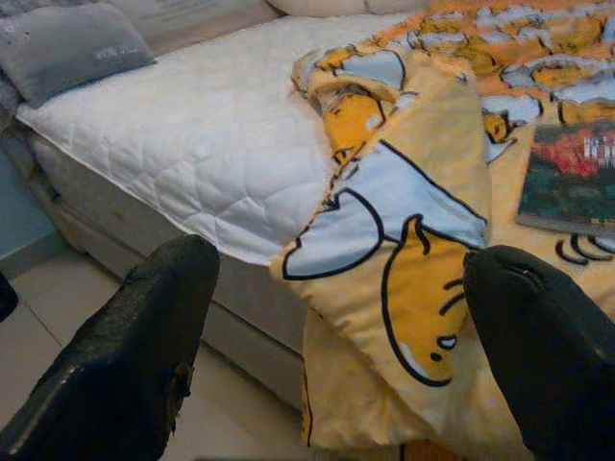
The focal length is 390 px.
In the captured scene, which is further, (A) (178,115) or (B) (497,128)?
(A) (178,115)

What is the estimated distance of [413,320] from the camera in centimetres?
36.7

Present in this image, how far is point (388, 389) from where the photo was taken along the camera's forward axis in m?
0.375

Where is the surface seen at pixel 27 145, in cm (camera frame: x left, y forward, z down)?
(85.8, 116.3, -25.8)

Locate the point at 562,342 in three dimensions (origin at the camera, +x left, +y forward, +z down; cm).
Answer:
(-4.2, 6.6, 1.9)

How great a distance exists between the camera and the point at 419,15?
1.303 metres

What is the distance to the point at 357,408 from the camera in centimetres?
40.9

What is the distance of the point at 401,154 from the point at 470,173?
0.082m

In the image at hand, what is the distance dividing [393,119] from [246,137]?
30.8cm

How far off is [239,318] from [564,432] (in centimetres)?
76.0

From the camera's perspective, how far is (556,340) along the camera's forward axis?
0.220ft

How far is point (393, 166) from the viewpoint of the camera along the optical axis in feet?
1.442

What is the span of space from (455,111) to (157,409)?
1.691ft

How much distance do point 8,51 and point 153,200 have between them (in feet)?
2.396

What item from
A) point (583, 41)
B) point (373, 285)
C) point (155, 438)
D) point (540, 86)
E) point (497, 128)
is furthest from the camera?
point (583, 41)

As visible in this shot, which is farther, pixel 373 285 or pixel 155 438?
pixel 373 285

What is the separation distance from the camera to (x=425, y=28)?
45.03 inches

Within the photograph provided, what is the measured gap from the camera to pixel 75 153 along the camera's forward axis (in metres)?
0.914

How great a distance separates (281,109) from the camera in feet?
2.548

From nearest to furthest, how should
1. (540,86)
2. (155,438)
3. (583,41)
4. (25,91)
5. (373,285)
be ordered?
(155,438) → (373,285) → (540,86) → (583,41) → (25,91)

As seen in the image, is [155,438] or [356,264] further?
[356,264]

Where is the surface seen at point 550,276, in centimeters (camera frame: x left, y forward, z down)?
(-4.6, 7.6, 0.9)

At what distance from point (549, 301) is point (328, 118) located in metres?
0.566
